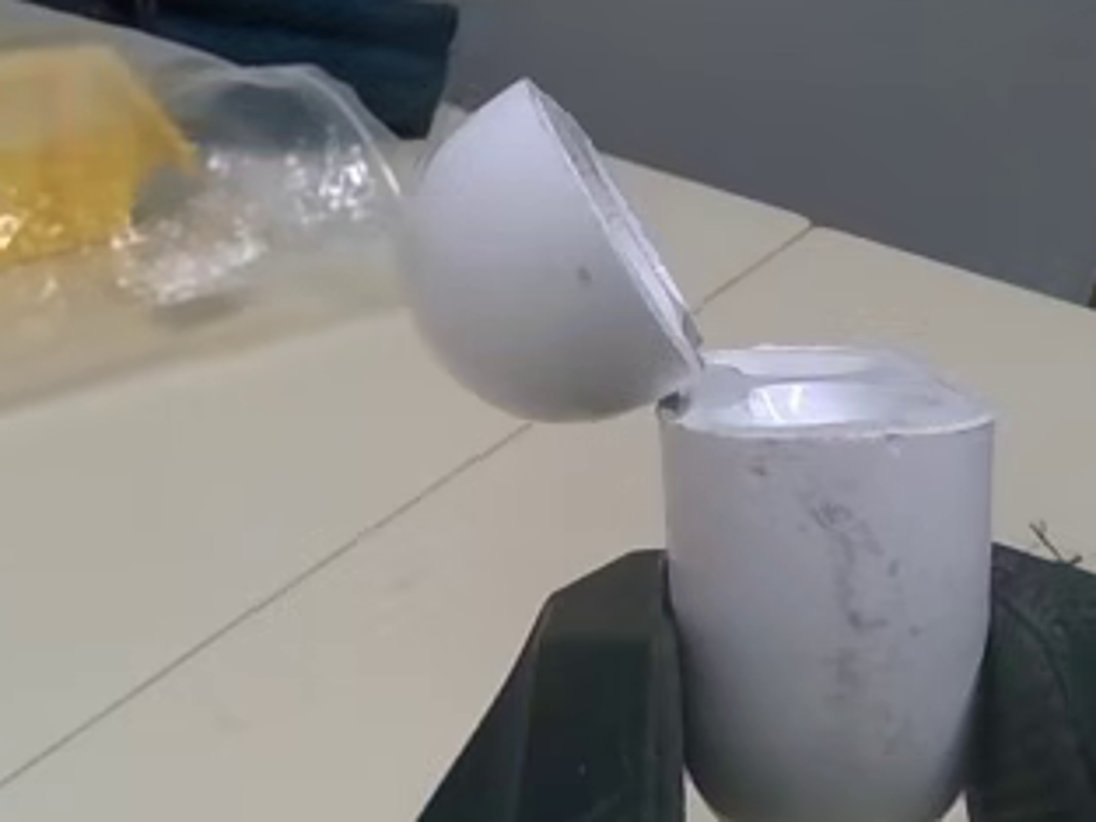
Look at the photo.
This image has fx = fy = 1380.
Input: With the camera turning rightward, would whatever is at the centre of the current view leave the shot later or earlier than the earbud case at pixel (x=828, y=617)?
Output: earlier
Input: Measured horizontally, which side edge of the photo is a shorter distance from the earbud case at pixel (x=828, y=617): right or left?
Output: right
